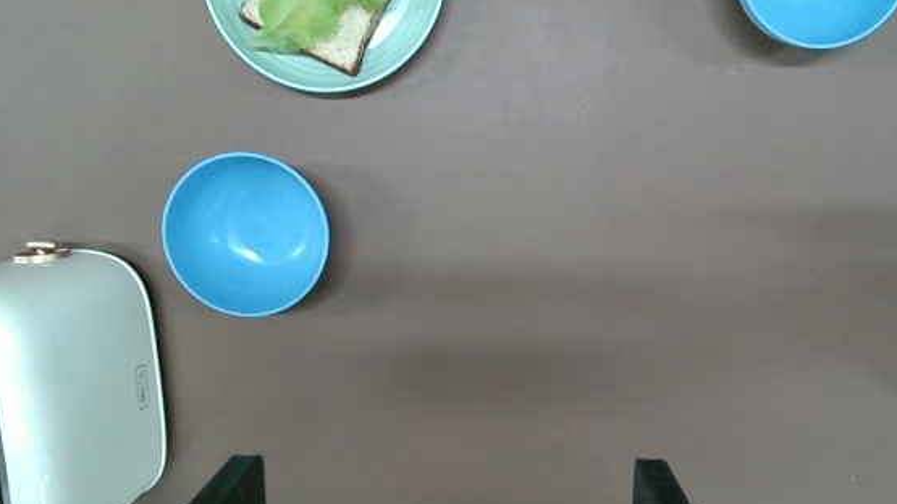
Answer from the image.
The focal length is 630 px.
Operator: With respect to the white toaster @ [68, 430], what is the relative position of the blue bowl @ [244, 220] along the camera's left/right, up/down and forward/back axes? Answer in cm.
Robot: Right by 9.0cm, then up by 15.3cm, then forward by 9.6cm
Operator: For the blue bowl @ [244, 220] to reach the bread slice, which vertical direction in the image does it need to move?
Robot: Up
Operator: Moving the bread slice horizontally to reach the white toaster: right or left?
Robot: Left
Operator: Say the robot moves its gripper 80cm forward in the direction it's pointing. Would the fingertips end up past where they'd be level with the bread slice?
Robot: Yep
